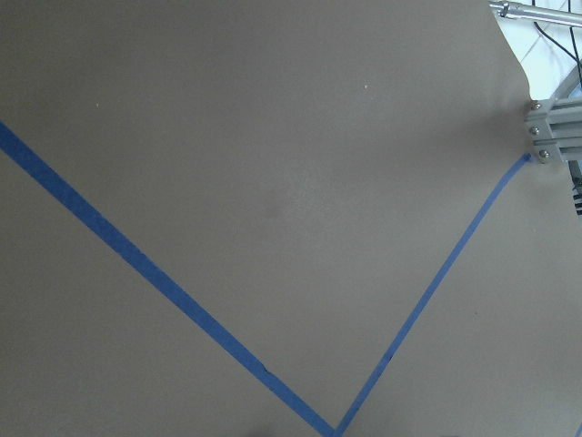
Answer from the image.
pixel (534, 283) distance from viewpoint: 50 cm
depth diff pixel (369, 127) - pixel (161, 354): 8 cm
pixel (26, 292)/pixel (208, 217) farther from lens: pixel (208, 217)
